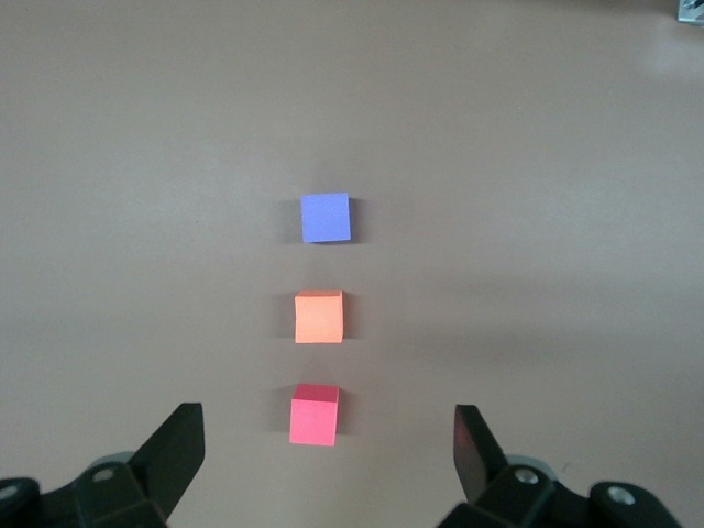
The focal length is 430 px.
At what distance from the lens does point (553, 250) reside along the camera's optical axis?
0.608 metres

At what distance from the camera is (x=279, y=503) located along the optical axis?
0.638 metres

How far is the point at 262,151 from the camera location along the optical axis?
59.7cm

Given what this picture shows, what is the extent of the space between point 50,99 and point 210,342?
408 mm

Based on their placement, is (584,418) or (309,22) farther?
(584,418)

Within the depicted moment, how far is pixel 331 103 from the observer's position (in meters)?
0.593

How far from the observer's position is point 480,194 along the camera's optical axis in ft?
1.977

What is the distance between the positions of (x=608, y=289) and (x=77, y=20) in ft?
2.749

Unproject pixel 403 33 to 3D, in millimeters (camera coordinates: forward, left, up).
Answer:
(585, -66, 325)

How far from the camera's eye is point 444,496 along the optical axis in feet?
2.088

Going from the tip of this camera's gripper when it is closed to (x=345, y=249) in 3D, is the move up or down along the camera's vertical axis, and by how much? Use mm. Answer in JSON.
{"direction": "up", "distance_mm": 90}

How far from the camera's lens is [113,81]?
1.934 ft

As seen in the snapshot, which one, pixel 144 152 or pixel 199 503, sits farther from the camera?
pixel 199 503

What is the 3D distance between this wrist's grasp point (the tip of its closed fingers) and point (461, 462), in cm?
5.2

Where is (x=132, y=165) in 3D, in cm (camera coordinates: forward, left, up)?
(59.8, 31.5, 14.6)

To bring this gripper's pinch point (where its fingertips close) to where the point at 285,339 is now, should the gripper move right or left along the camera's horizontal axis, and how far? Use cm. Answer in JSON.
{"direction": "left", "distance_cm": 9.1}

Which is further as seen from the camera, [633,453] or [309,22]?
[633,453]

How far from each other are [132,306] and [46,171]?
0.225m

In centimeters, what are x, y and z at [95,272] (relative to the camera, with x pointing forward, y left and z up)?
(61.0, 37.5, -0.5)

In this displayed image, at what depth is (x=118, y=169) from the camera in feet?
1.964

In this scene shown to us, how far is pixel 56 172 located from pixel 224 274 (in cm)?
27.8

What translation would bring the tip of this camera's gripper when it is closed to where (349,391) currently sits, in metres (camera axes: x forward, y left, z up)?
(0.460, -0.001, -0.117)

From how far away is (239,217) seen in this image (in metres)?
0.605

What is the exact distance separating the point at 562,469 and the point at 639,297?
0.279 meters

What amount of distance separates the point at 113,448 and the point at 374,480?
0.392 metres
